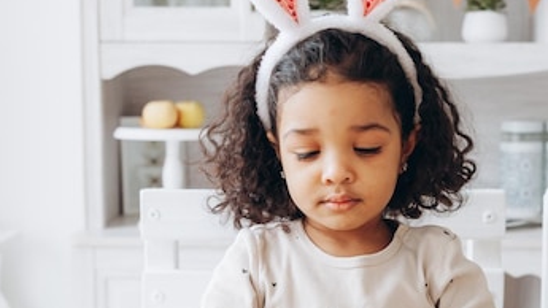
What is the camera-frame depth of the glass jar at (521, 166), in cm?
211.7
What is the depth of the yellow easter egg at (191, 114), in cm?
206.8
